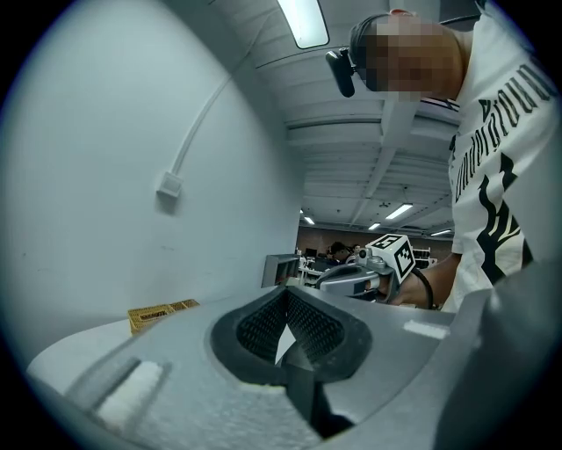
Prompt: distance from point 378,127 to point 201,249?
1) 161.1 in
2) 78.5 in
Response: 2) 78.5 in

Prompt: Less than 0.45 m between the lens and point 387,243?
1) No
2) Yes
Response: 2) Yes

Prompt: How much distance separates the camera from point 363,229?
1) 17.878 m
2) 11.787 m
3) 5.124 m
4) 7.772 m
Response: 3) 5.124 m

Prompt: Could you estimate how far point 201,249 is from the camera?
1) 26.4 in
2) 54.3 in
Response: 1) 26.4 in

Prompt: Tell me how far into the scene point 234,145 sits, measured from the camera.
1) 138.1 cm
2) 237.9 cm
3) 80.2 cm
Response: 3) 80.2 cm

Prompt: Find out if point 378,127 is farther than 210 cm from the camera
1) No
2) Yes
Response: 1) No

